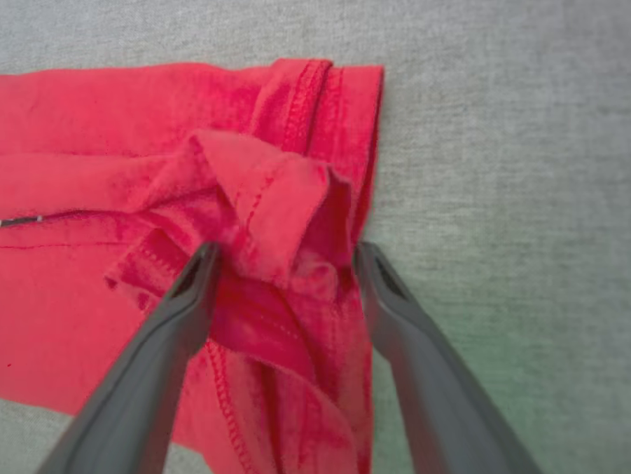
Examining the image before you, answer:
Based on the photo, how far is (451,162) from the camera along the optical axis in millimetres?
108

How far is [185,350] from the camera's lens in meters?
0.08

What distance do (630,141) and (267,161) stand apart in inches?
3.96

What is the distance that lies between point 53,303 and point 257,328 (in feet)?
0.30

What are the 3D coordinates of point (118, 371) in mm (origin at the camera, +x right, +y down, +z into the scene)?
(-37, 26, 62)

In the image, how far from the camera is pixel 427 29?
116 mm

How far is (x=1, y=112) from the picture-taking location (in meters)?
0.14

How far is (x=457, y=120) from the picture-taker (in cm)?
10.9

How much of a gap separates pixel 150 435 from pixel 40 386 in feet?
0.36

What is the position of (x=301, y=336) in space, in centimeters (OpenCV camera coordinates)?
(-0.4, 3.1, 10.7)

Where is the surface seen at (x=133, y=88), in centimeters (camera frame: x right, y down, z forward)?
(-6.9, -5.7, 12.3)

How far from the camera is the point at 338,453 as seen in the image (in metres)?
0.10

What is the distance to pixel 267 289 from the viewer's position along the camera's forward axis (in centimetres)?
10.9

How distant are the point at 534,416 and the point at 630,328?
1.34 inches

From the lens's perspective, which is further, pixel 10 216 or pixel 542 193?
pixel 10 216

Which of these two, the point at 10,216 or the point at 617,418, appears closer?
the point at 617,418

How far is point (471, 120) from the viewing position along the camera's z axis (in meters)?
0.11

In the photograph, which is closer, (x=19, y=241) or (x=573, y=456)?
(x=573, y=456)

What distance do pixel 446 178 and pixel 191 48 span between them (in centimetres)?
11.1

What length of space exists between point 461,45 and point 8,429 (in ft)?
0.78

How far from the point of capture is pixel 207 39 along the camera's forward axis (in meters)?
0.13
